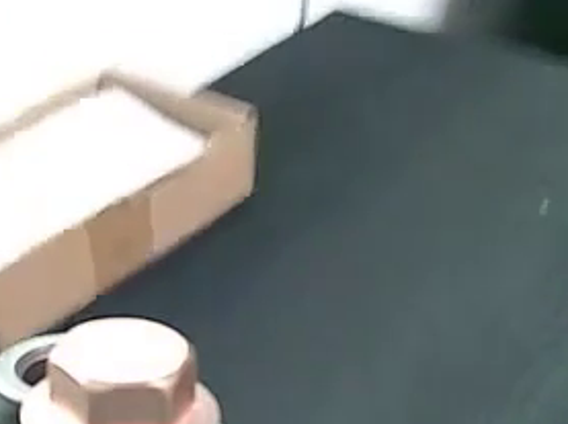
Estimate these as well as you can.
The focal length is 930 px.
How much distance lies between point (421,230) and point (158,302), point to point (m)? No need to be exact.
0.17 m.
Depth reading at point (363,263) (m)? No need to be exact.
0.55 m.
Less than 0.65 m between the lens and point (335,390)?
Yes.
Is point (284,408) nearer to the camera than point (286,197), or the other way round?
Point (284,408).
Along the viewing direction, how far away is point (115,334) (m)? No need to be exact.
0.11 m.
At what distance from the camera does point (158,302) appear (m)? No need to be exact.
0.51 m.
